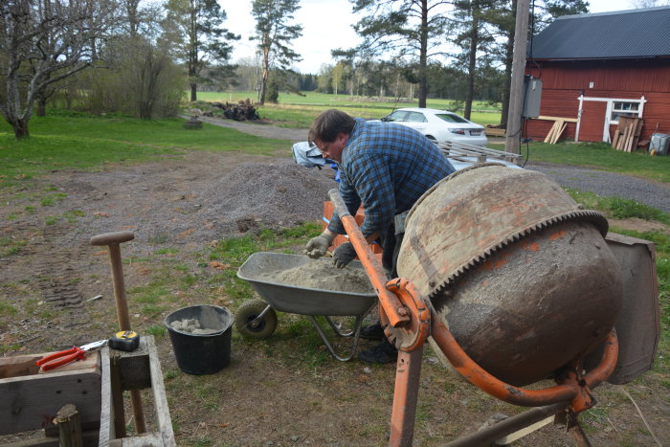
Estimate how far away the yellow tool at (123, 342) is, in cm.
211.9
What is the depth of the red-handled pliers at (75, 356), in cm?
198.2
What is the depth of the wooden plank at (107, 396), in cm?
169.1
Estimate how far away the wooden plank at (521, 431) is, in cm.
243.2
